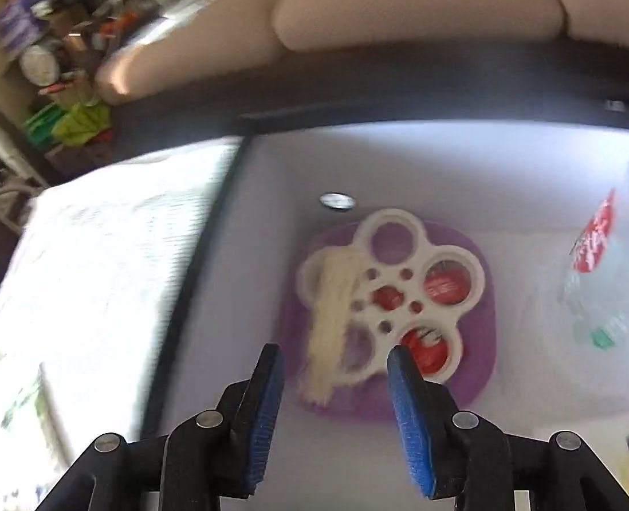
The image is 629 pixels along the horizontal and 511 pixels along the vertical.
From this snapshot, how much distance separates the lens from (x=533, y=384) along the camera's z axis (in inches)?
6.62

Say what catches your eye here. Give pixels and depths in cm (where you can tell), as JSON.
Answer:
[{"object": "white flower-shaped tray", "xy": [399, 298], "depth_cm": 21.1}, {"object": "clear packet", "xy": [327, 321]}, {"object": "black storage box", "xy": [204, 275], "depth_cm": 15.9}]

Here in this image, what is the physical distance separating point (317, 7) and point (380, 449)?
82.4 centimetres

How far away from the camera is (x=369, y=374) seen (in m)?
0.196

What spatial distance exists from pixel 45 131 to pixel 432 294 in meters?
1.643

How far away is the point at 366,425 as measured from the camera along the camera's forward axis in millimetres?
187

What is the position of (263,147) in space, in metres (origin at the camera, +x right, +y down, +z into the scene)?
(-0.032, -0.067, 0.213)

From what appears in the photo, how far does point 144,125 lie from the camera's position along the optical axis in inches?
37.98

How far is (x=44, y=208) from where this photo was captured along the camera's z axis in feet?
1.569

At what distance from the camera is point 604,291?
150 millimetres

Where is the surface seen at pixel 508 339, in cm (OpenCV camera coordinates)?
(11.5, 5.0, 18.4)

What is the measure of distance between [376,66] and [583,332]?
70.7 centimetres

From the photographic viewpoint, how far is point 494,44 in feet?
1.929

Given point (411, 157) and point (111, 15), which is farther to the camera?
point (111, 15)

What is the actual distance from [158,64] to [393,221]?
87.2 cm

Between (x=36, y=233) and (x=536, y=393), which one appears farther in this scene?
(x=36, y=233)

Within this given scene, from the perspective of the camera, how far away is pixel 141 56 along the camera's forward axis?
0.791 metres
